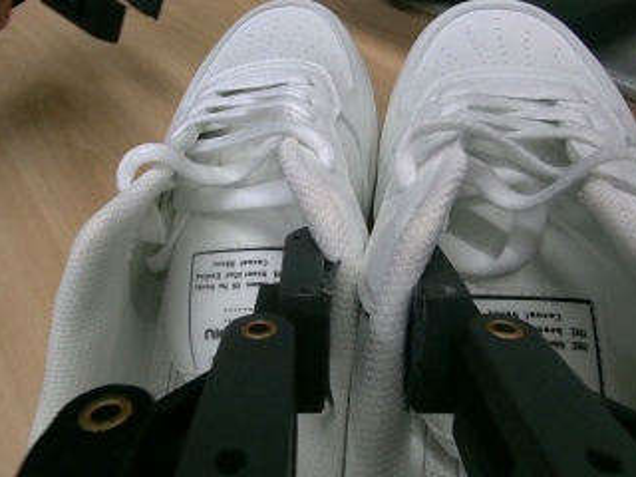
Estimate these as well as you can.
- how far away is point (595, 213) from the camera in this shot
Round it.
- Approximately 10 cm.
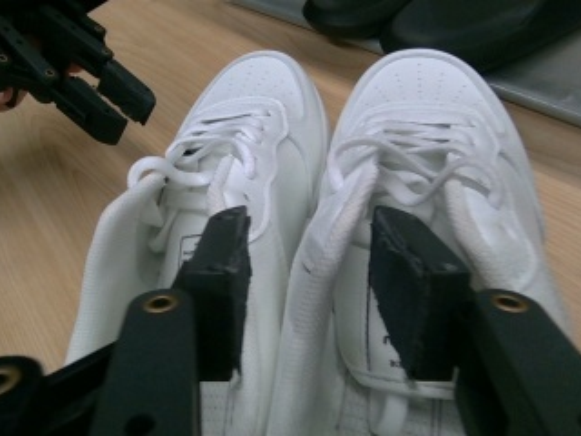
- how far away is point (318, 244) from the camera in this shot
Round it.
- Approximately 11 cm.
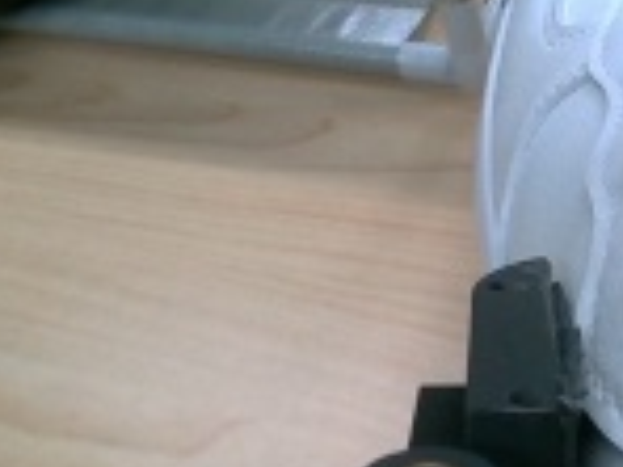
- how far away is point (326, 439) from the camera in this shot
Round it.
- Approximately 23 cm.
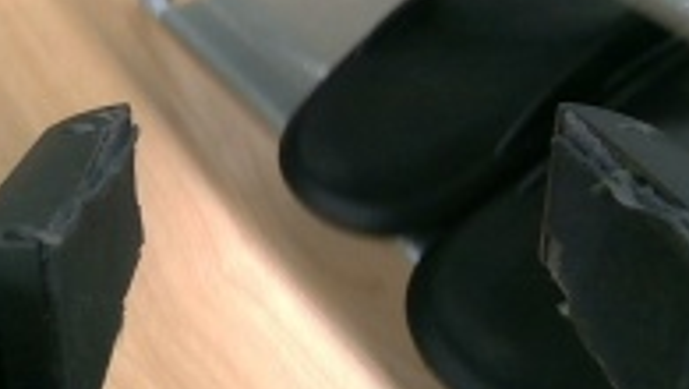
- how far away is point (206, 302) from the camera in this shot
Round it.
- Approximately 32 cm.
